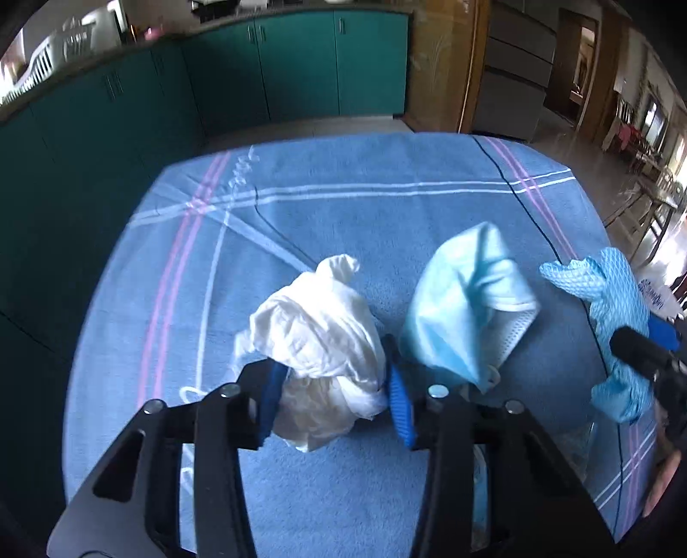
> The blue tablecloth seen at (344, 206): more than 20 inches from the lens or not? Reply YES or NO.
NO.
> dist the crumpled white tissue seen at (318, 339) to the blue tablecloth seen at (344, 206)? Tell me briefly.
Roughly 5.7 inches in a straight line.
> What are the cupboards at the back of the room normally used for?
Storing household items
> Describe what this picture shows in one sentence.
A black gripper holds a crumpled white item over a table with a blue cover, with light-blue crumpled items to the right and green cupboards behind.
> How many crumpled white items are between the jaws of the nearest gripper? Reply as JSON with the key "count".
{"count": 1}
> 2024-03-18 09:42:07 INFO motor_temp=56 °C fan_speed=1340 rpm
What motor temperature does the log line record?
56 °C
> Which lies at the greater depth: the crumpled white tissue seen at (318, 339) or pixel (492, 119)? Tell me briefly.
Probably pixel (492, 119).
